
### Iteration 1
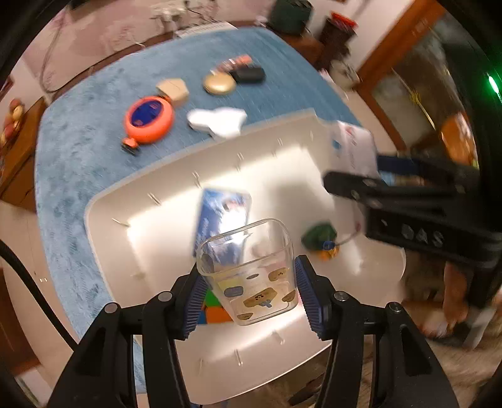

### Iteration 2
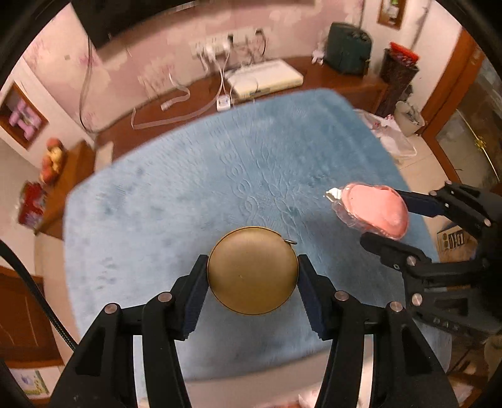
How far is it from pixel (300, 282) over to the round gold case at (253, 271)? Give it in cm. 2.9cm
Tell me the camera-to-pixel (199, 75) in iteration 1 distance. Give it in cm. 28.7cm
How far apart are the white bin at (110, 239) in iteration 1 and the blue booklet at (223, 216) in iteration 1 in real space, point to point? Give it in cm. 13.3cm
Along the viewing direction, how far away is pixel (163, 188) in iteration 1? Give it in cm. 20.3cm
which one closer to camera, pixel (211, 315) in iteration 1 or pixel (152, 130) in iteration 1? pixel (211, 315) in iteration 1
